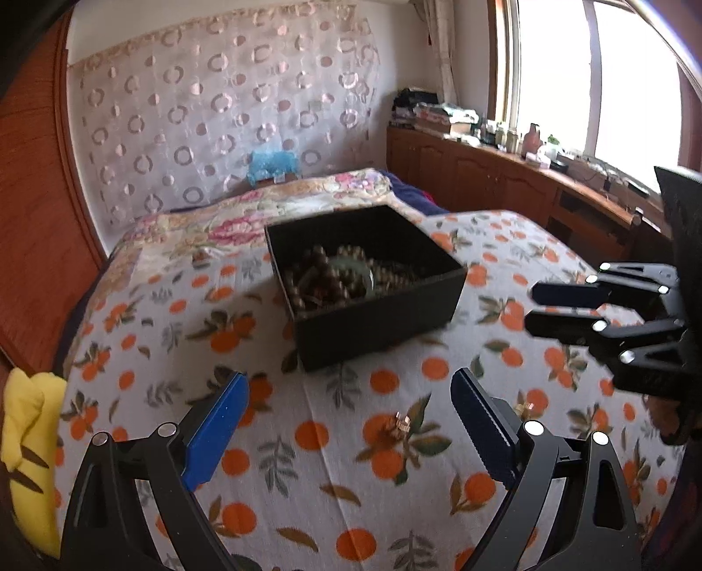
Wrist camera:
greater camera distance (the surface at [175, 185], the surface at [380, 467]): The surface at [175, 185].
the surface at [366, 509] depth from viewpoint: 0.12 m.
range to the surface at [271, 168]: 1.74 m.
